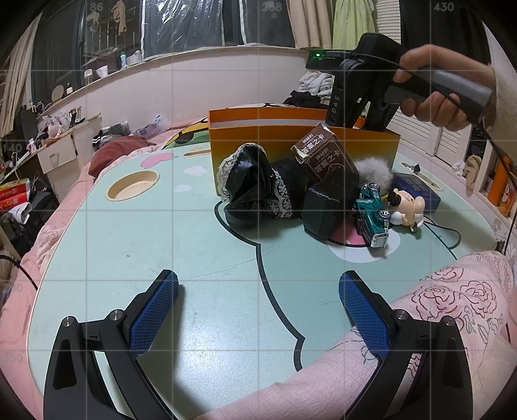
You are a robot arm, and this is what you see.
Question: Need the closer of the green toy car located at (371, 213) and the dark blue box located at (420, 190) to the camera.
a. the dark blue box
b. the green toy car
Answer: b

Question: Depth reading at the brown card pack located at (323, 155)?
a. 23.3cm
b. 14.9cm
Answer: b

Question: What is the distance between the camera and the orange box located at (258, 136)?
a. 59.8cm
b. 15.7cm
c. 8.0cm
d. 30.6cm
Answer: b

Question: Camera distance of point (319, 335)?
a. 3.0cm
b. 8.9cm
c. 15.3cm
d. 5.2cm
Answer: b

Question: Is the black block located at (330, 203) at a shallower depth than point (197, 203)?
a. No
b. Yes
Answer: b

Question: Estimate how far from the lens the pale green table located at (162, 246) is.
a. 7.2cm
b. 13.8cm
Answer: b

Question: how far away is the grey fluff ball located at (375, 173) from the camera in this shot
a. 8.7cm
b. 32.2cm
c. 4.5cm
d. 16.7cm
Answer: d

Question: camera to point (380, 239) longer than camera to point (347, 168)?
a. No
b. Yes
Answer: a

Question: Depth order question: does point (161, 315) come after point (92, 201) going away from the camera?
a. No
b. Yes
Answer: a

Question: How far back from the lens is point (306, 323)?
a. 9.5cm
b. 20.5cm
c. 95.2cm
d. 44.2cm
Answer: a

